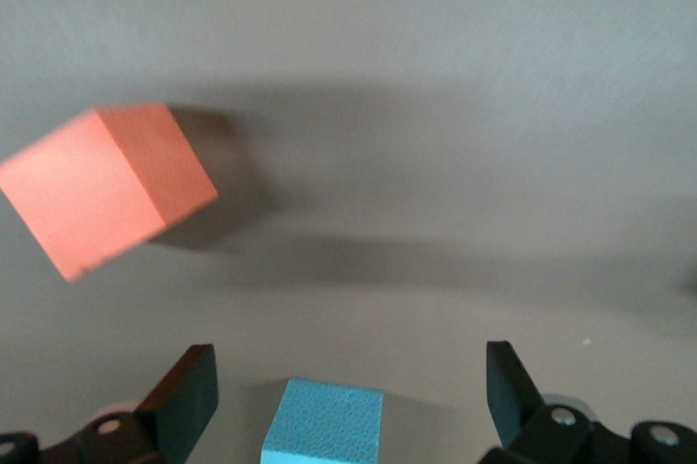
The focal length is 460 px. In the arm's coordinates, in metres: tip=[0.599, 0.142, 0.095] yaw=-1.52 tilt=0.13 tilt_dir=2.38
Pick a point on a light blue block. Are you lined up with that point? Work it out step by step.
Light blue block: pixel (323, 426)
Going straight down, the gripper lands at: (378, 250)
Error right in the picture ~ -0.029 m
Error up in the picture ~ -0.091 m
Picture right, in the arm's axes = (cos(yaw), sin(yaw)) = (cos(-1.52), sin(-1.52)) = (0.051, -0.999)
Picture up, in the arm's axes = (-sin(yaw), cos(yaw)) = (0.999, 0.051)
Move = error right * picture right + error up * picture up = -0.029 * (0.051, -0.999) + (-0.091) * (0.999, 0.051) = (-0.092, 0.024) m
Goal = tip + move = (0.599, 0.142) + (-0.092, 0.024) = (0.507, 0.166) m
Distance to move = sqrt((-0.092)**2 + 0.024**2) = 0.095 m
Lined up (within 0.02 m)? 0.095 >= 0.02, so no
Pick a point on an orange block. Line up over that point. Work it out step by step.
Orange block: pixel (108, 185)
Going straight down, the gripper lands at: (378, 250)
Error right in the picture ~ -0.118 m
Error up in the picture ~ 0.049 m
Picture right, in the arm's axes = (cos(yaw), sin(yaw)) = (cos(-1.52), sin(-1.52)) = (0.051, -0.999)
Picture up, in the arm's axes = (-sin(yaw), cos(yaw)) = (0.999, 0.051)
Move = error right * picture right + error up * picture up = -0.118 * (0.051, -0.999) + 0.049 * (0.999, 0.051) = (0.043, 0.120) m
Goal = tip + move = (0.599, 0.142) + (0.043, 0.120) = (0.642, 0.262) m
Distance to move = sqrt(0.043**2 + 0.120**2) = 0.127 m
Lined up to begin with (within 0.02 m)? 0.127 >= 0.02, so no
